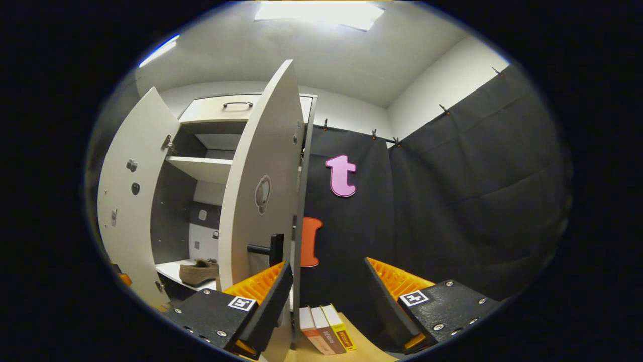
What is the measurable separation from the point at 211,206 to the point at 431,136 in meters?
1.169

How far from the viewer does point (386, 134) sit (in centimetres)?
154.8

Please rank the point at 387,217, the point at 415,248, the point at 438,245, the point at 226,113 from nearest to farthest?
the point at 226,113, the point at 438,245, the point at 415,248, the point at 387,217

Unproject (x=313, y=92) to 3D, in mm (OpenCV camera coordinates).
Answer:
(-113, -1269, 1624)

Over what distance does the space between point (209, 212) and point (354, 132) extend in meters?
1.016

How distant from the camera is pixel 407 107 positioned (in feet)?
4.374

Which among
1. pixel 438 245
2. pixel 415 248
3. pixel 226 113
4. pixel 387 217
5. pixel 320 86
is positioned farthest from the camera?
pixel 320 86

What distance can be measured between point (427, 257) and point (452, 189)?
0.363 metres

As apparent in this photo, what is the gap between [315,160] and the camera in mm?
914

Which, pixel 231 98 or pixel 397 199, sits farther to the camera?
pixel 397 199

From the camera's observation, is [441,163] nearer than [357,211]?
Yes

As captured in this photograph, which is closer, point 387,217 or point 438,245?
point 438,245

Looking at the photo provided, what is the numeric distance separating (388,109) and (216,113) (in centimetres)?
197.1

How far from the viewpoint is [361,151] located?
0.974 metres

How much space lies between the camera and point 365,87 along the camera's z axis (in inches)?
59.10

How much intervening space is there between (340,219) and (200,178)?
71.8 centimetres

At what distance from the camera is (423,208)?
669mm

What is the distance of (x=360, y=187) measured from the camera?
0.876 meters

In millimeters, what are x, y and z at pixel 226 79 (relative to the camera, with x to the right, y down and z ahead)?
(-1261, -1572, 1339)

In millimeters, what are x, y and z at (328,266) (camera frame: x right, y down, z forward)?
(28, 454, 695)

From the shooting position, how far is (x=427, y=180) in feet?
2.225

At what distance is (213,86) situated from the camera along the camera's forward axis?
1.326 meters

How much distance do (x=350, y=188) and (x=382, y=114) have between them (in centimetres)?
140.2
